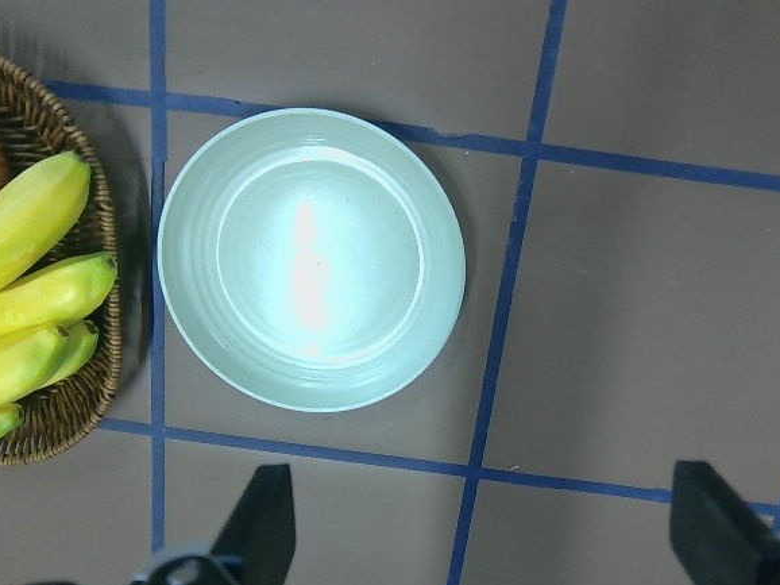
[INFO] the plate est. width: 19.4 cm
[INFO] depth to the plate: 41.6 cm
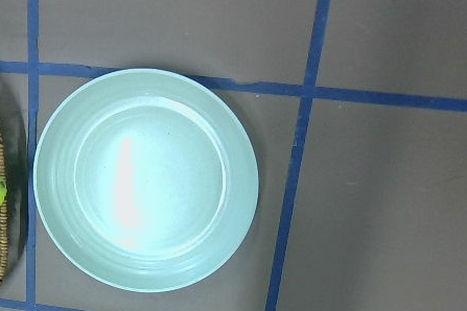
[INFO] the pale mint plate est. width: 19.5 cm
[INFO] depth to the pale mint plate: 43.8 cm
